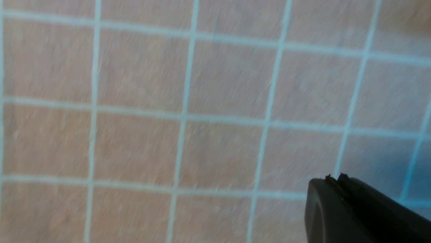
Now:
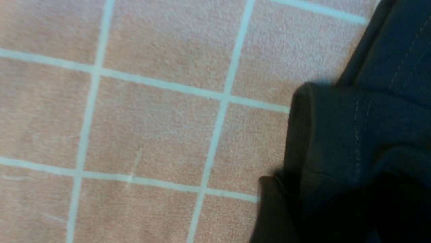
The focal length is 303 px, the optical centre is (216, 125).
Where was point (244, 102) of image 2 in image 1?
out of view
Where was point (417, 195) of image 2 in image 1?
on the gripper
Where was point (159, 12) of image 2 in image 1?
out of view
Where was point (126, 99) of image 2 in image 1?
out of view
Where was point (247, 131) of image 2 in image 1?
out of view
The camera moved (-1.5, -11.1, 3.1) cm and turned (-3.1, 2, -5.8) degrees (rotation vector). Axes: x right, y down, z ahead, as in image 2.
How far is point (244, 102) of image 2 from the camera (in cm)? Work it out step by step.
Match in image 1: out of view, so can't triangulate
Depth ≈ 11.9 cm
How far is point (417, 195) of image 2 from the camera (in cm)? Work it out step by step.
Match in image 1: it moves with the camera, so can't triangulate
Depth ≈ 10.1 cm
